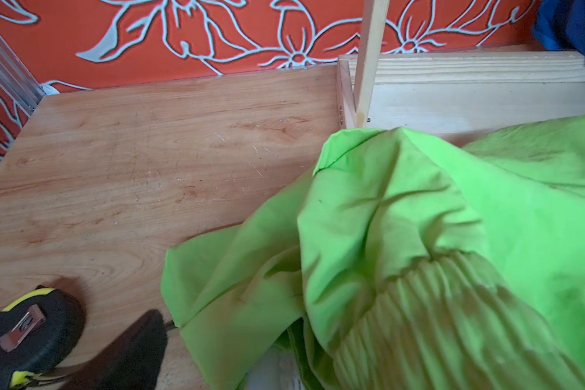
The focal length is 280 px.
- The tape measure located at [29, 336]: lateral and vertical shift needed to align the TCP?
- About 23.5 cm to the left and 14.9 cm down.
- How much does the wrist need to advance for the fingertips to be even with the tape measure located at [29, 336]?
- Approx. 9.3 cm.
